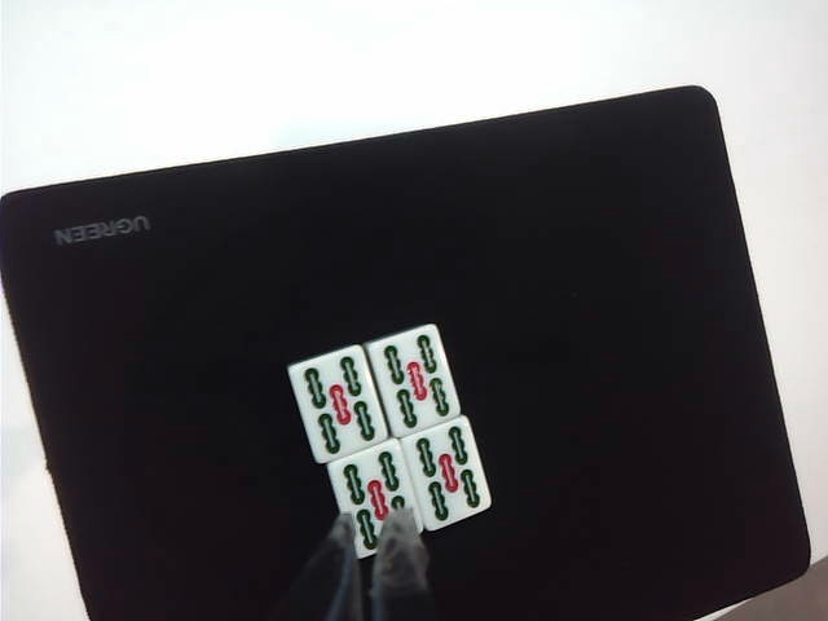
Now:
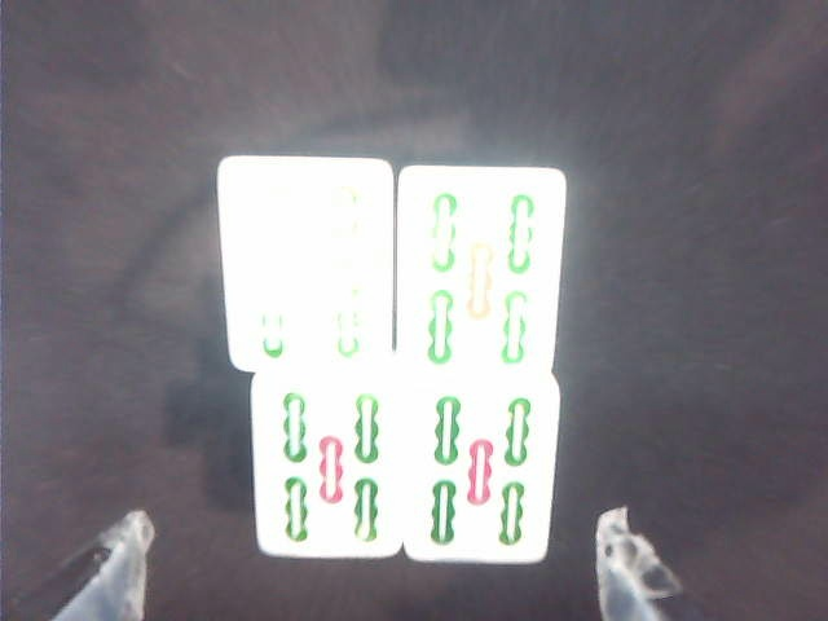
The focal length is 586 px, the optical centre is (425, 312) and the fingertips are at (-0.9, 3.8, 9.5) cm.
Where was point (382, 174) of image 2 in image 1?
[360, 348]
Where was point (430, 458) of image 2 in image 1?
[423, 474]
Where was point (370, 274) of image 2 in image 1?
[368, 395]
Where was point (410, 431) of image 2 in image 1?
[409, 463]
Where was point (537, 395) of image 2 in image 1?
[460, 423]
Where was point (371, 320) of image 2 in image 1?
[375, 416]
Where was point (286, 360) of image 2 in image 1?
[341, 450]
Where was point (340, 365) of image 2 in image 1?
[367, 443]
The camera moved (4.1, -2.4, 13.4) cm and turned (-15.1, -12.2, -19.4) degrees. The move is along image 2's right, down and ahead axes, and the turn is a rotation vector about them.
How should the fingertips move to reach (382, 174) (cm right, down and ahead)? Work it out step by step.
In image 1: (360, 348)
Lens distortion: small
With the camera's turn undone = (360, 348) rotated by (15.1, 12.2, 19.4) degrees = (502, 191)
Disparity in x = 502 - 382 = 120 px
Pixels from centre = 502 - 425 = 77 px
Depth = (focal length * move right - pixels from centre * move ahead) / disparity = (586 * 4.1 - 77 * 13.4) / 120 = (2402.6 - 1031.8) / 120 = 1370.8 / 120 = 11.4 cm
Right of the camera = (x - centre x) * depth / focal length = (382 - 425) * 11.4 / 586 = -0.8 cm
Down from the camera = (y - centre y) * depth / focal length = (174 - 312) * 11.4 / 586 = -2.7 cm
From the fingertips = (right, down, depth) - fingertips = (-0.8, -2.7, 11.4) - (-0.9, 3.8, 9.5) = (0.1, -6.5, 1.9) cm
Between the fingers? no
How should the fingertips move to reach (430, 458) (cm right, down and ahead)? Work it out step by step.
In image 1: (423, 474)
Lens distortion: small
With the camera's turn undone = (423, 474) rotated by (15.1, 12.2, 19.4) degrees = (518, 330)
Disparity in y = 330 - 458 = -128 px
Pixels from centre = 330 - 312 = 18 px
Depth = (focal length * move down - pixels from centre * move ahead) / disparity = (586 * (-2.4) - 18 * 13.4) / (-128) = (-1406.4 - 241.2) / (-128) = -1647.6 / (-128) = 12.9 cm
Right of the camera = (x - centre x) * depth / focal length = (430 - 425) * 12.9 / 586 = 0.1 cm
Down from the camera = (y - centre y) * depth / focal length = (458 - 312) * 12.9 / 586 = 3.2 cm
From the fingertips = (right, down, depth) - fingertips = (0.1, 3.2, 12.9) - (-0.9, 3.8, 9.5) = (1.0, -0.6, 3.4) cm
Between the fingers? no
